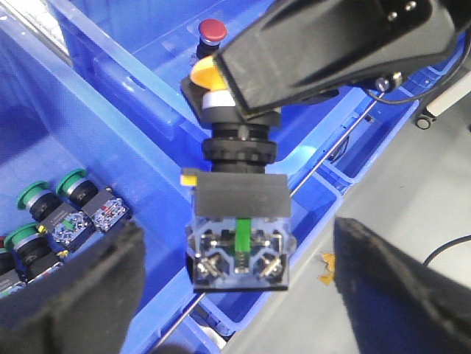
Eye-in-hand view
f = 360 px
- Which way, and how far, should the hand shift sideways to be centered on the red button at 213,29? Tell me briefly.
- Roughly 0.024 m to the left.
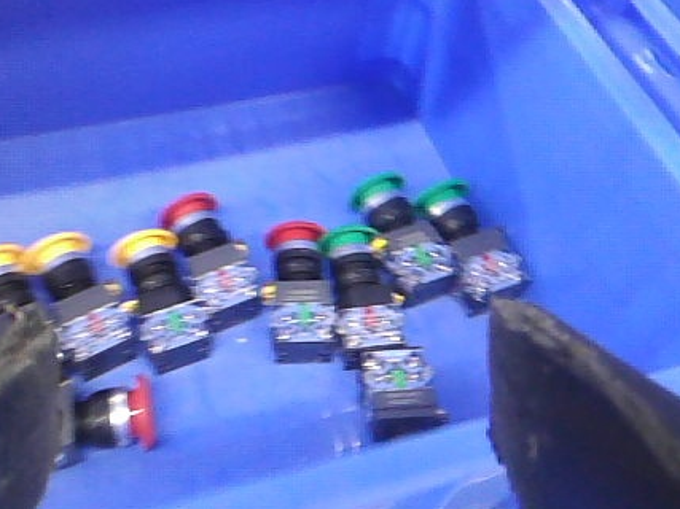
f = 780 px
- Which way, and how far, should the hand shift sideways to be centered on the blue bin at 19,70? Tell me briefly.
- Roughly 0.142 m to the left.
